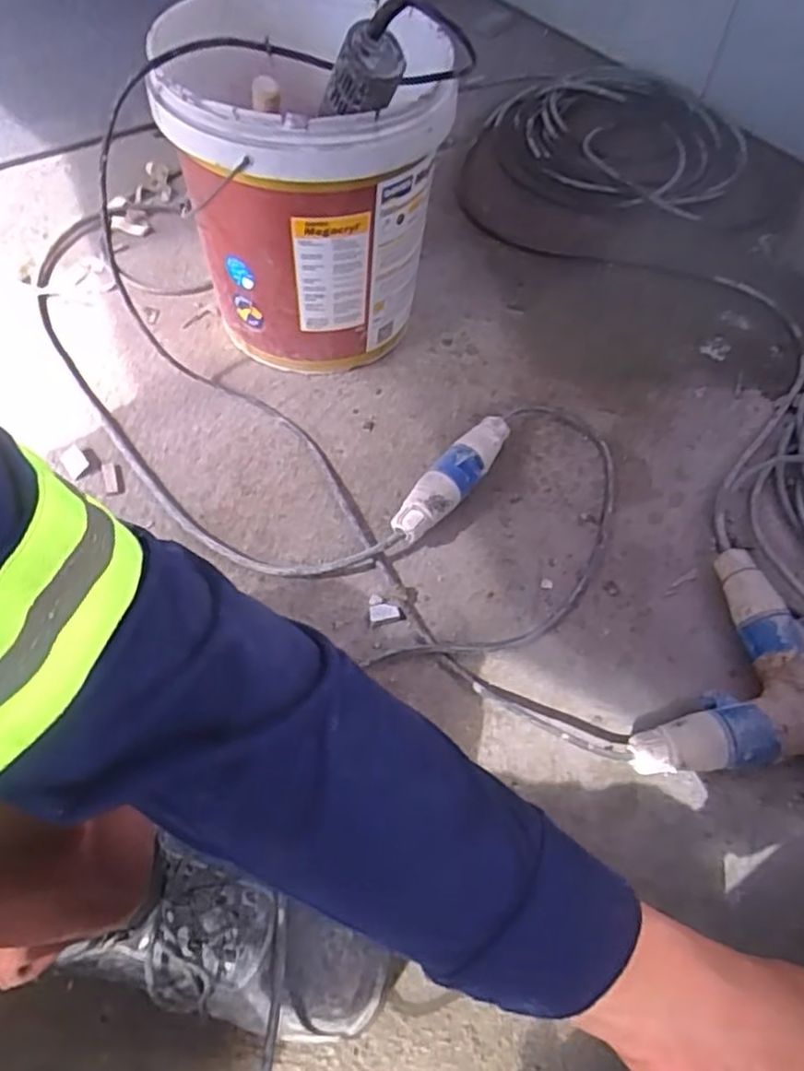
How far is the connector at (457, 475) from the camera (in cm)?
77.0
